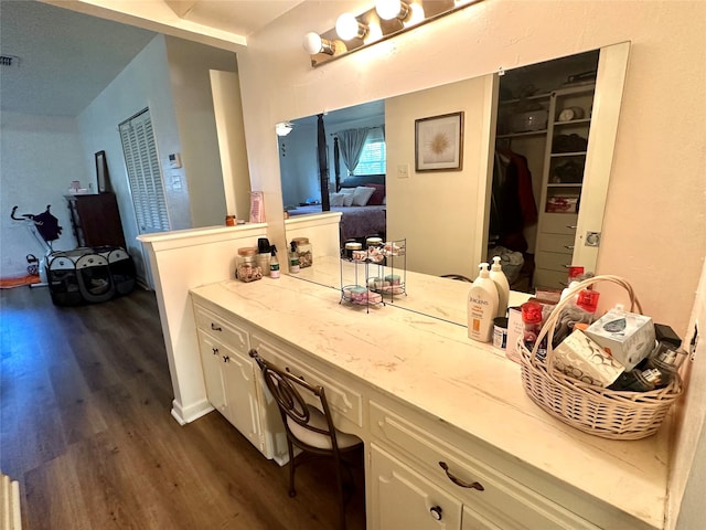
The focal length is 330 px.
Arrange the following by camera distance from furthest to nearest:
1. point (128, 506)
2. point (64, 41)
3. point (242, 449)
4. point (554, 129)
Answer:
point (64, 41) > point (242, 449) > point (128, 506) > point (554, 129)

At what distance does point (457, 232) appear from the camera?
130cm

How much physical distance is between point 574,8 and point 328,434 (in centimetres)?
148

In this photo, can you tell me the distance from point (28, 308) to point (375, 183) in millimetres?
4971

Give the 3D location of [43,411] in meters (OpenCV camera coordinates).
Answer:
(-2.02, 0.95, 2.18)

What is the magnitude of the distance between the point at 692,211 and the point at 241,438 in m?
2.12

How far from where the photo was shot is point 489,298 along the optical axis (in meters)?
1.07

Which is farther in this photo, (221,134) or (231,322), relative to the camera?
(221,134)

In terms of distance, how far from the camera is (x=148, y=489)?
159 cm

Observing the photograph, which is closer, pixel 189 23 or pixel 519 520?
pixel 519 520

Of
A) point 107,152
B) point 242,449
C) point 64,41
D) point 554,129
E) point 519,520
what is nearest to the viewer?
point 519,520

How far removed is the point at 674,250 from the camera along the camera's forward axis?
82 centimetres

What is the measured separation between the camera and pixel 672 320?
85 cm

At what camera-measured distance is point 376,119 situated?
146cm

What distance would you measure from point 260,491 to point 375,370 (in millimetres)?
1059

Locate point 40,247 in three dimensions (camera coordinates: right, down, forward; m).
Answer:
(-5.27, -0.29, 5.64)

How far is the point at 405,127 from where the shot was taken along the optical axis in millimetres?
1365

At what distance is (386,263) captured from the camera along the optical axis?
1567 mm

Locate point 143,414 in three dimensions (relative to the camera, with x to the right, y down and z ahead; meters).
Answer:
(-1.32, 0.95, 2.12)

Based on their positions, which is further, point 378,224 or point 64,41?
point 64,41

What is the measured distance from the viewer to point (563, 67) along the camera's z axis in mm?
939

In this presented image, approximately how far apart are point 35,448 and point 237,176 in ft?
6.51

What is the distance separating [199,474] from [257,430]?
0.40 m
